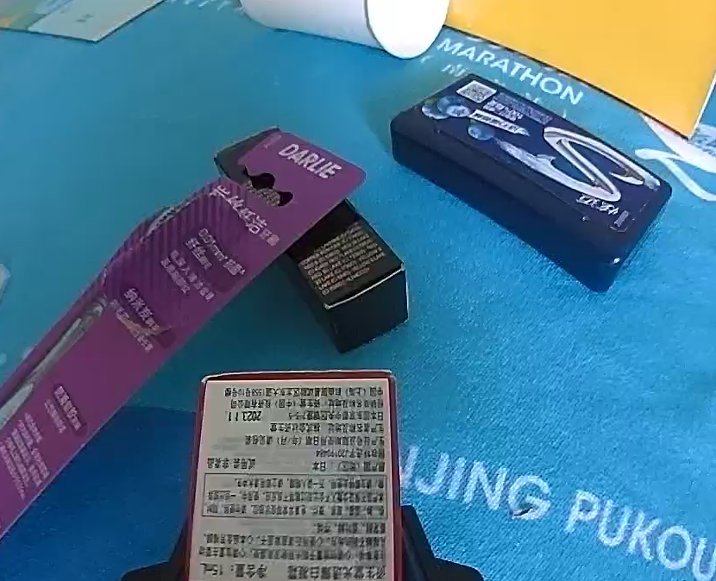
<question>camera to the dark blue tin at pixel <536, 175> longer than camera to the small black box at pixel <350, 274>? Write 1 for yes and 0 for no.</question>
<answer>1</answer>
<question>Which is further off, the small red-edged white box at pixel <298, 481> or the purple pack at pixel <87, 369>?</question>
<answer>The purple pack sits farther back.</answer>
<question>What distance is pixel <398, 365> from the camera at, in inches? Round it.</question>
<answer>Estimated at 6 in.</answer>
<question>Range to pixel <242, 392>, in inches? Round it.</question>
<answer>It's about 4 in away.</answer>
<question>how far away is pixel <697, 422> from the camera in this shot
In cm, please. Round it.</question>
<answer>I'd estimate 13 cm.</answer>
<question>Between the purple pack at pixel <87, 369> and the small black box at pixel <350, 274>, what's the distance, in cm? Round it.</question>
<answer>Just about 8 cm.</answer>
